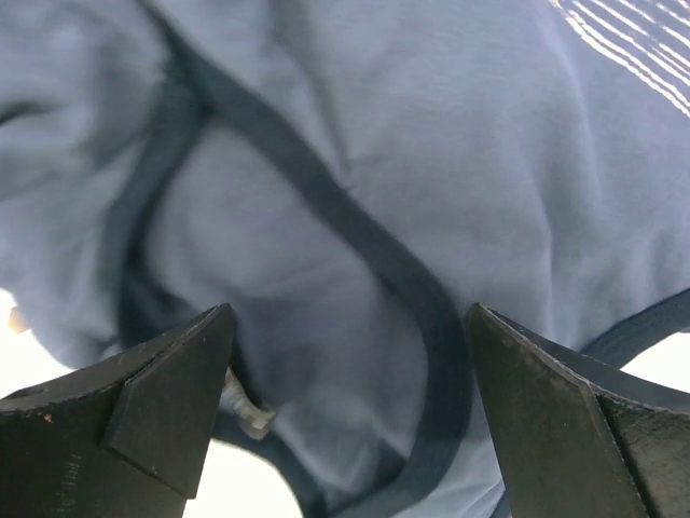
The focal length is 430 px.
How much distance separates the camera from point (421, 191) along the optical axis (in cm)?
14.6

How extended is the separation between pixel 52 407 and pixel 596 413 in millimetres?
87

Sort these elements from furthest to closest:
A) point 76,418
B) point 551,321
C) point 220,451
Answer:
point 220,451, point 551,321, point 76,418

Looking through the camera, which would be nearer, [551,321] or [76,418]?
[76,418]

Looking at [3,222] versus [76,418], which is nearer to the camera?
[76,418]

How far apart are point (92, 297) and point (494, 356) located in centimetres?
13.4

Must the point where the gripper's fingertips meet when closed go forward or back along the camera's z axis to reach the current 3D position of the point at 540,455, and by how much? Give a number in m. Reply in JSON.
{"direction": "back", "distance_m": 0.056}

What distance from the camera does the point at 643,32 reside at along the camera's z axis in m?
0.149

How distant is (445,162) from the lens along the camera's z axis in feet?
0.470

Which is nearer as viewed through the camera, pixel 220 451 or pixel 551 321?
pixel 551 321

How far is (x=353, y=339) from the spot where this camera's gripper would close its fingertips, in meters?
0.013

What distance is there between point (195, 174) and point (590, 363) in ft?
0.436

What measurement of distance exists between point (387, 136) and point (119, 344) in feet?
0.394

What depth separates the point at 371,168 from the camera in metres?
0.145

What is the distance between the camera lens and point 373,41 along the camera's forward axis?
0.460 ft

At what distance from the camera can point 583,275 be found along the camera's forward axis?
6.28 inches

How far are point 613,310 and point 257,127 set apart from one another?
151 millimetres

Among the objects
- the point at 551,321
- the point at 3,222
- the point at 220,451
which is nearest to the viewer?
the point at 3,222

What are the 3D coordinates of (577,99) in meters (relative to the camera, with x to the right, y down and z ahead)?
(0.077, -0.057, 0.144)

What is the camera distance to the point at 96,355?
0.152m

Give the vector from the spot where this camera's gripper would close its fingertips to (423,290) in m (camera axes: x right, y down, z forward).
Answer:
(0.026, -0.009, 0.003)

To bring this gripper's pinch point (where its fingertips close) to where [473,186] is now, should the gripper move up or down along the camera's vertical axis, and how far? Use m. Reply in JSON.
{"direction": "up", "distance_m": 0.045}

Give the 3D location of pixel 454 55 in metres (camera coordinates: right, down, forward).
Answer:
(0.034, -0.070, 0.141)

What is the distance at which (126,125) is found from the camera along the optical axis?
0.137m

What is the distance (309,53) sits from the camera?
141 mm

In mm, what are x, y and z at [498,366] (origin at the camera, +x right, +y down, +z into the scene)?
(41, 29, 120)
